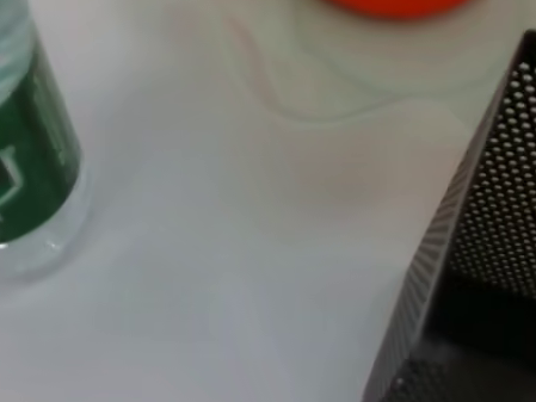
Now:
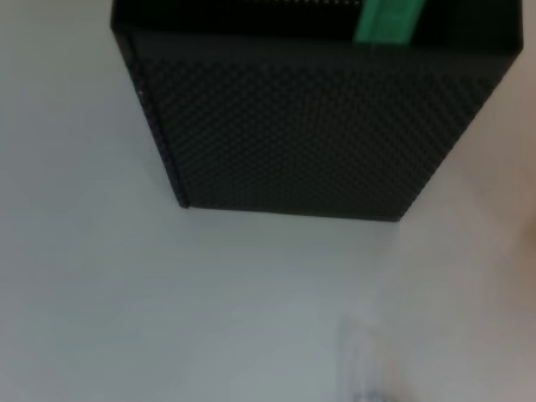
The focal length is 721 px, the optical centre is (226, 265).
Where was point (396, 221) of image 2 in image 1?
out of view
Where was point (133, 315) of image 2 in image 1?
out of view
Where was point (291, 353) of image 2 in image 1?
out of view
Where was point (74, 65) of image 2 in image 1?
[274, 278]
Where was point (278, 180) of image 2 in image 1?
out of view
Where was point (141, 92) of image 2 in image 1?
[401, 381]
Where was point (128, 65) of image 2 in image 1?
[411, 361]
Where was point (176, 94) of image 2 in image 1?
[438, 396]
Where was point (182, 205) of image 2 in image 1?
out of view
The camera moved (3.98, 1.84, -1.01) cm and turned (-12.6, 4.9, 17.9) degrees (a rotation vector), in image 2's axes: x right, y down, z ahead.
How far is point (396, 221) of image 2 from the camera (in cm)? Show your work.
In image 1: out of view, so can't triangulate
Estimated depth ≈ 23.0 cm
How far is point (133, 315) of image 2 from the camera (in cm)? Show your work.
In image 1: out of view, so can't triangulate
Estimated depth ≈ 22.6 cm
